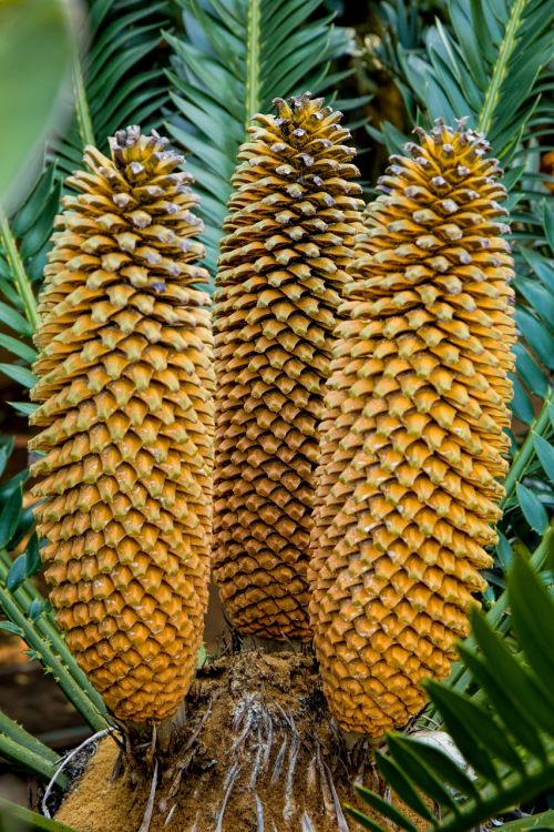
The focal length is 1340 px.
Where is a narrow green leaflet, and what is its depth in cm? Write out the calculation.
Pixel: (532, 508)
Opposite edges: (517, 483), (543, 530)
Size in the image = √((543 - 517)² + (530 - 483)²) = 54 px
True size ≈ 4.5 cm
Distance = focal length · true size / size in the image = 1340 · 4.5 / 54 = 111.7 cm
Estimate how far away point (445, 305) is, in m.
0.83
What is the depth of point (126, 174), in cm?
85.1
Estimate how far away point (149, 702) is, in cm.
90.0
